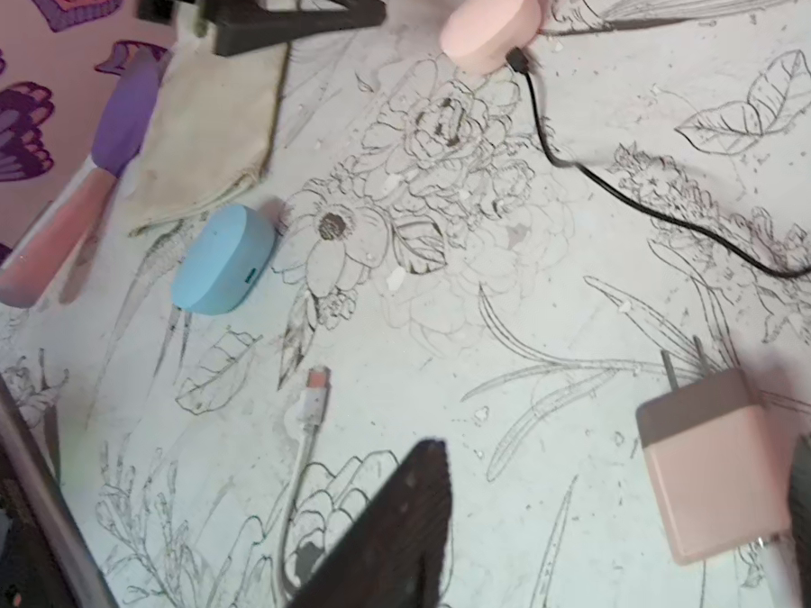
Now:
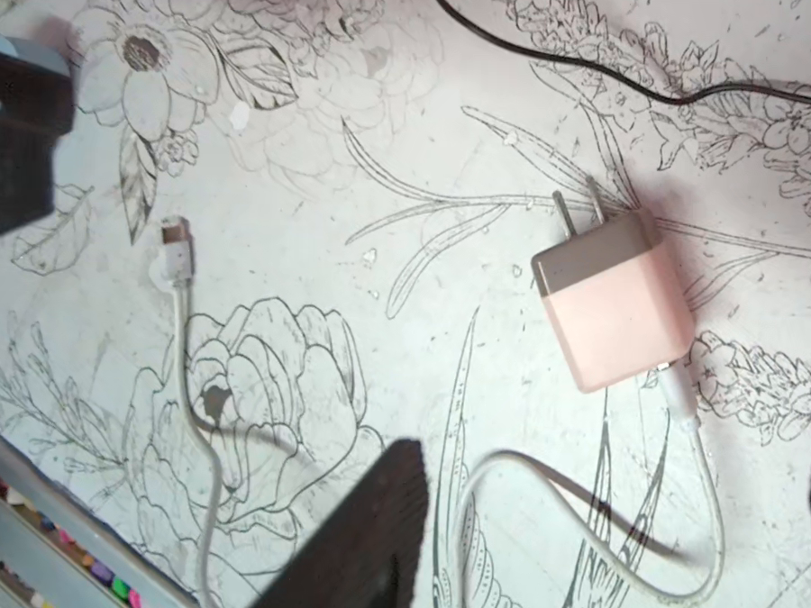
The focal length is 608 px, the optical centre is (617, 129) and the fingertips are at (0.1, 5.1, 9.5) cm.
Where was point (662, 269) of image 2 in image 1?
[764, 429]
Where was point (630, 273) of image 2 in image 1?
[730, 428]
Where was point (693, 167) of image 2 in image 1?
[797, 340]
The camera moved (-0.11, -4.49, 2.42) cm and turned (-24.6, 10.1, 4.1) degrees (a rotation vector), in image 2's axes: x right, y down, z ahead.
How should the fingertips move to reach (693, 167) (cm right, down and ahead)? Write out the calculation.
Same point in image 1: (797, 340)
Lens distortion: small, but non-square pixels can throw off triangulation
Depth by eye ~ 21.5 cm
Right of the camera = (x - centre x) * depth / focal length = (693 - 617) * 21.5 / 608 = 2.7 cm
Down from the camera = (y - centre y) * depth / focal length = (167 - 129) * 21.5 / 608 = 1.3 cm
From the fingertips = (right, down, depth) - fingertips = (2.7, 1.3, 21.5) - (0.1, 5.1, 9.5) = (2.6, -3.8, 12.0) cm
Between the fingers? no
